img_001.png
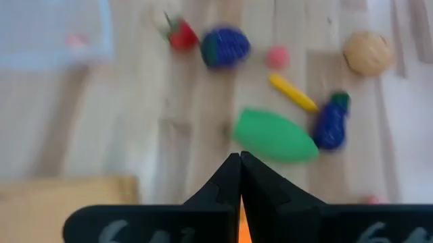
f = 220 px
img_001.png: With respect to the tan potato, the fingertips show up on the left side of the frame.
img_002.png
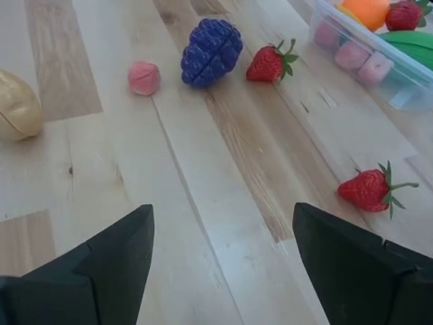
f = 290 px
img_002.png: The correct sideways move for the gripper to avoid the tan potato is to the right.
